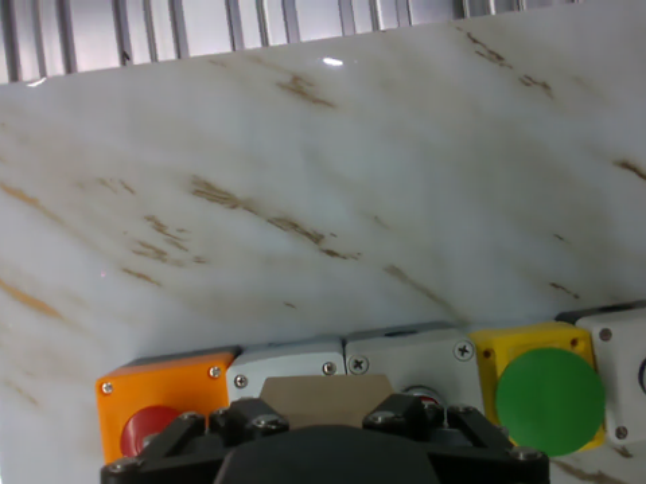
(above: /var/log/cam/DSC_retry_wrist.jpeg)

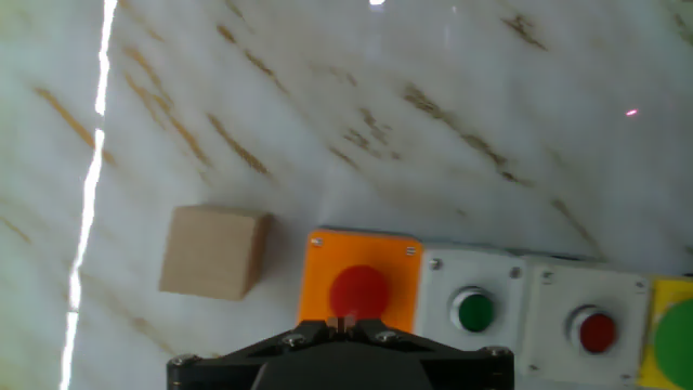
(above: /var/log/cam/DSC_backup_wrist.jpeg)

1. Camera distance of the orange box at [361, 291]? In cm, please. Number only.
30.9
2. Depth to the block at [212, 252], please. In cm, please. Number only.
34.0
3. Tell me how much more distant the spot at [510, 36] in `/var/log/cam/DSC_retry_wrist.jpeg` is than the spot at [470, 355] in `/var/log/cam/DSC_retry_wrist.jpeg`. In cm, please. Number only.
8.4
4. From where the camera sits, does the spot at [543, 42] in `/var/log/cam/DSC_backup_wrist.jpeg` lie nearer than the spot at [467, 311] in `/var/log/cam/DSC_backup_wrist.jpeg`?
no
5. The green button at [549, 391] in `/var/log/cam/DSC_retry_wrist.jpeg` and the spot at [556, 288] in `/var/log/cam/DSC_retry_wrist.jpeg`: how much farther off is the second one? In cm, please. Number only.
8.6
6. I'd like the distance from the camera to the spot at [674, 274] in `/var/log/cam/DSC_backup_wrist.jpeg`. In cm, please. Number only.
39.2
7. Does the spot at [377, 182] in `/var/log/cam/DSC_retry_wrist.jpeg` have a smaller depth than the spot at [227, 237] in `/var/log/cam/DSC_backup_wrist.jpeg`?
no
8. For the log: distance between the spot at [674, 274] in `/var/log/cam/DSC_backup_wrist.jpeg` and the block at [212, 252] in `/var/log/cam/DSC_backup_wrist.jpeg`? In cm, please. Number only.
35.9
